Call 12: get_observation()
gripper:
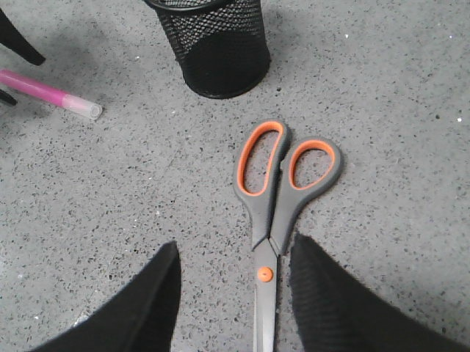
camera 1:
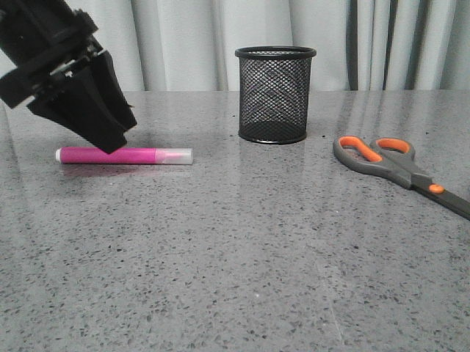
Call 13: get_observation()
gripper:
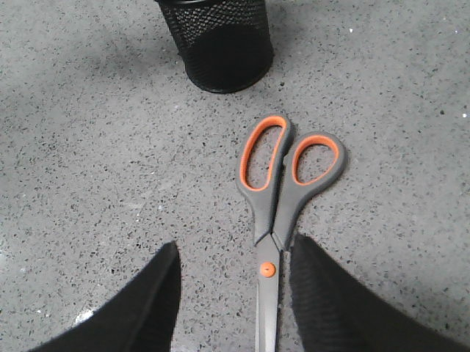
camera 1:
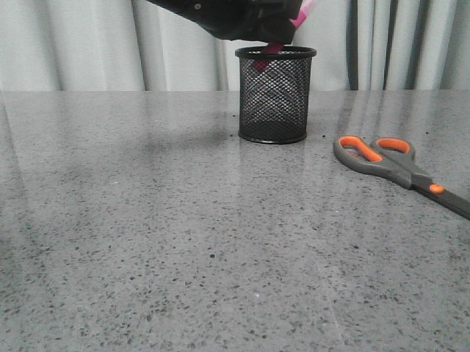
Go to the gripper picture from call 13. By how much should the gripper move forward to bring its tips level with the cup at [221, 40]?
about 193 millimetres
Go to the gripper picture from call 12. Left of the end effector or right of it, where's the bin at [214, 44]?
left
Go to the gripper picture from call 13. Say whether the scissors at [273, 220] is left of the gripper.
nope
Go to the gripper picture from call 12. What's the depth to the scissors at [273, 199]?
about 258 millimetres
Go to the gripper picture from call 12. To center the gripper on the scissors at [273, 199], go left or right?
right
